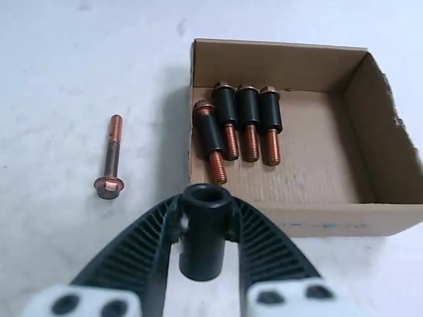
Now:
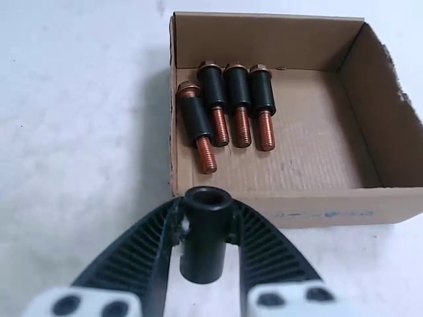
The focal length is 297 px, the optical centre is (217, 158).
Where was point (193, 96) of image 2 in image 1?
[208, 113]
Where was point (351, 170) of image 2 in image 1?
[350, 186]
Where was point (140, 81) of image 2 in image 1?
[159, 98]
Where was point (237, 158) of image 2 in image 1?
[245, 171]
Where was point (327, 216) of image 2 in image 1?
[325, 227]
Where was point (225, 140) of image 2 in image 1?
[235, 154]
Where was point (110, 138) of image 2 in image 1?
[131, 149]
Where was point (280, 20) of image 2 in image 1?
[289, 48]
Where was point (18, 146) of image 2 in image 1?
[49, 153]
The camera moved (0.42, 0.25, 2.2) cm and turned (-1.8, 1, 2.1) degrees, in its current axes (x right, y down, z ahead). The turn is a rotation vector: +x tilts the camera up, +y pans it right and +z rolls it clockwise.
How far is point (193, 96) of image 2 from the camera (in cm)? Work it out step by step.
Same point in image 1: (208, 113)
Lens distortion: small
Corrected for the turn = (208, 113) rotated by (1.8, -1, -2.1) degrees = (201, 104)
Disparity in x = 201 − 193 = 8 px, too small to triangulate
Depth by eye ≈ 22.2 cm
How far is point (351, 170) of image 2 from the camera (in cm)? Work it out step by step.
Same point in image 1: (350, 186)
Lens distortion: small
Corrected for the turn = (350, 186) rotated by (1.8, -1, -2.1) degrees = (344, 172)
Disparity in x = 344 − 351 = -7 px, too small to triangulate
Depth by eye ≈ 21.8 cm
